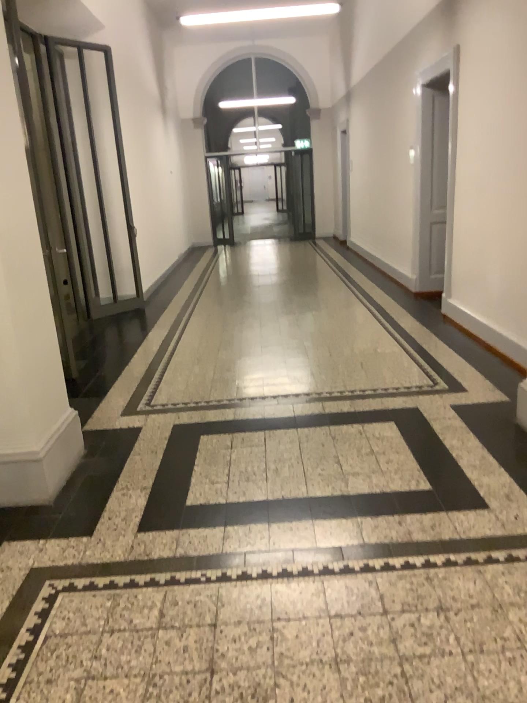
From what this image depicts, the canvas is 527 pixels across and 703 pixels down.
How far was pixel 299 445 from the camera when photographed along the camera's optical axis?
137 inches

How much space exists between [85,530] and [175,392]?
1832mm

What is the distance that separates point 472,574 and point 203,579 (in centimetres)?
105

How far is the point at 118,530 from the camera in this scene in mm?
2699

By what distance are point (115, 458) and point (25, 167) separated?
1689mm

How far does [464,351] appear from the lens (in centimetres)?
487

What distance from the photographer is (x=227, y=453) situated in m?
3.41

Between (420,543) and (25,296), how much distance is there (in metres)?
2.16

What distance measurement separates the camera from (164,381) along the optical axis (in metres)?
4.74

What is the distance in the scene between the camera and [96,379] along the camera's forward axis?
192 inches

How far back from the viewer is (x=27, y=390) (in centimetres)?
290

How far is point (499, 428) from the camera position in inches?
139

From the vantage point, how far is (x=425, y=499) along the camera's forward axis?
9.18 ft

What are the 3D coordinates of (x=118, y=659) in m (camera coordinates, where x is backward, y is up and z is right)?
(-1.95, -1.06, -0.48)

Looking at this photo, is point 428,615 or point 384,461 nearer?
point 428,615

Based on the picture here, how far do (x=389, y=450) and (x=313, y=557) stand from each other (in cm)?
109

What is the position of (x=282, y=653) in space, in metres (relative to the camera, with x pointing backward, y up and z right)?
(-1.93, -1.03, 0.07)

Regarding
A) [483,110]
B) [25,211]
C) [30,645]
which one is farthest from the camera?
[483,110]

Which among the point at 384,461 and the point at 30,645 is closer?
the point at 30,645

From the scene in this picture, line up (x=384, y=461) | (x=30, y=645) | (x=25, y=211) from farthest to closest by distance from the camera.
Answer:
(x=384, y=461), (x=25, y=211), (x=30, y=645)

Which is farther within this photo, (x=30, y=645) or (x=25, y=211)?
(x=25, y=211)

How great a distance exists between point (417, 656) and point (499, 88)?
404 cm

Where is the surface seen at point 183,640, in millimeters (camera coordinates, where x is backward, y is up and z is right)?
(-2012, -1026, -272)
